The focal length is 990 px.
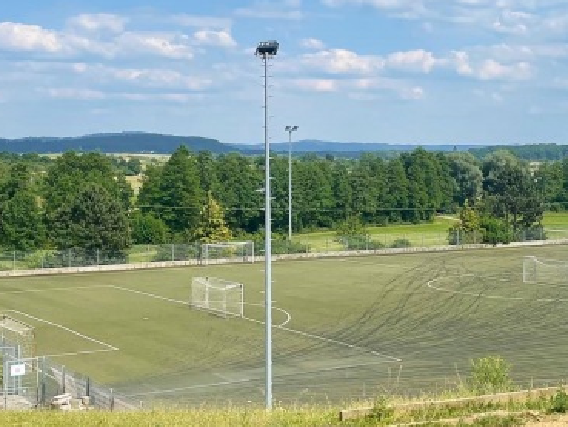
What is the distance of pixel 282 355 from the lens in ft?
140

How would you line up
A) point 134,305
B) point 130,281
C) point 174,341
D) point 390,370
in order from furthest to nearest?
point 130,281 > point 134,305 > point 174,341 > point 390,370

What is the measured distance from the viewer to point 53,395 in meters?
31.9

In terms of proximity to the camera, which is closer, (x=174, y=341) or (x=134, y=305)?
(x=174, y=341)

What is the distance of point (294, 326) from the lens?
50033 millimetres

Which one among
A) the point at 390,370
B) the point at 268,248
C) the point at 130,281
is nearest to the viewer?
the point at 268,248

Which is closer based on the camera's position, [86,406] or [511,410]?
[511,410]

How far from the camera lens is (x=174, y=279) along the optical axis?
232 feet

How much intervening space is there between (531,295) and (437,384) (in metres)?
25.9

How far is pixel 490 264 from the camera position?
7720cm

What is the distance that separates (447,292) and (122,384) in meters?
29.2

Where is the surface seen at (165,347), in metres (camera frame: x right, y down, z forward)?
(-5.37, 6.07, 44.68)

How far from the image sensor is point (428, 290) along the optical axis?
62.3 m

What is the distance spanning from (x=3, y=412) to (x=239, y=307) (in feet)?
109

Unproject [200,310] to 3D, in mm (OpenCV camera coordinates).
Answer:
(-4684, 5471, 55689)

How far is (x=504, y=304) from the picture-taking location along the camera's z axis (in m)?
55.9

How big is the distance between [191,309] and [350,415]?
38.1m

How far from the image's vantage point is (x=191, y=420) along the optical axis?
1930 cm

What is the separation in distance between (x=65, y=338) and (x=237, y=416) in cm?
2958

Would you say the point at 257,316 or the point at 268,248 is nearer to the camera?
the point at 268,248

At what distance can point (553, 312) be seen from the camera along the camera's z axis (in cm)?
5278

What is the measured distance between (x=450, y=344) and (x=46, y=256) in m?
40.6

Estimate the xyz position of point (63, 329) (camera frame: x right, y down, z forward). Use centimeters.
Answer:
(-1110, 583, 4984)
